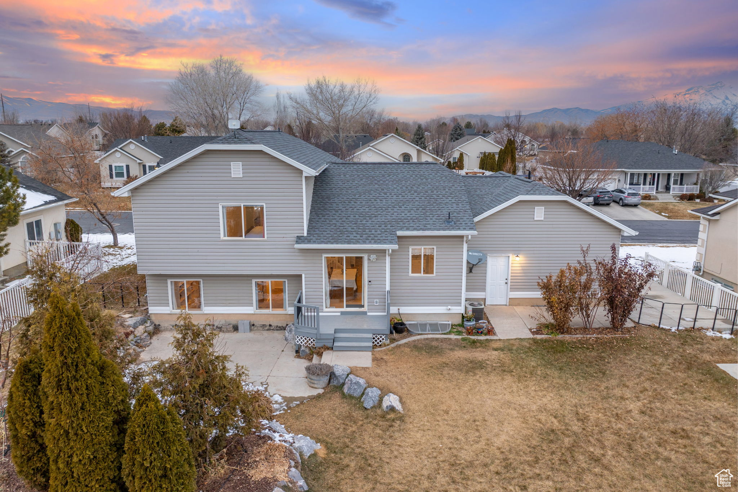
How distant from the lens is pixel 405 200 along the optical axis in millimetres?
16922

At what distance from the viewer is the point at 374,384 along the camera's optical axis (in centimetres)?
1199

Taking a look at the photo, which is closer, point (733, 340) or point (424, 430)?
point (424, 430)

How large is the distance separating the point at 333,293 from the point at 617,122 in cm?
6576

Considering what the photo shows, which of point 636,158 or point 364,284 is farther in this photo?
point 636,158

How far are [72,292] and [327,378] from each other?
6.36m

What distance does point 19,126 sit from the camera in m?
61.7

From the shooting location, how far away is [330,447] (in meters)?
9.60

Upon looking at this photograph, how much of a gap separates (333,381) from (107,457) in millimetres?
6343

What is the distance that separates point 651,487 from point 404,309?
29.3ft

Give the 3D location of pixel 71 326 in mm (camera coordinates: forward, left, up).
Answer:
(6531, 4335, -1170)

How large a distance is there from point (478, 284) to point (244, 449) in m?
11.2

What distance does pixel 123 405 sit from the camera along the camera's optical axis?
7.00 m

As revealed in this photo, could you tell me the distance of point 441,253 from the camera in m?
15.8

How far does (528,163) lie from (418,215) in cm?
5114

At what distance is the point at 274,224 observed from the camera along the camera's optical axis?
587 inches

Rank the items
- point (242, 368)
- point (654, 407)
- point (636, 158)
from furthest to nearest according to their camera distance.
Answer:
point (636, 158) > point (654, 407) > point (242, 368)

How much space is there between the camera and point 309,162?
16391mm

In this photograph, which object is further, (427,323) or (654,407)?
(427,323)

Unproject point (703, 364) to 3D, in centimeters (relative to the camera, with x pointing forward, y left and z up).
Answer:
(1291, -962, -341)

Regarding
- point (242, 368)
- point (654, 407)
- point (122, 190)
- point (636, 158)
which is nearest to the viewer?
point (242, 368)

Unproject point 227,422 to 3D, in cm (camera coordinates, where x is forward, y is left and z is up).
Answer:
(780, 246, -306)

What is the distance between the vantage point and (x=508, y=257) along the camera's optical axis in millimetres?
17250
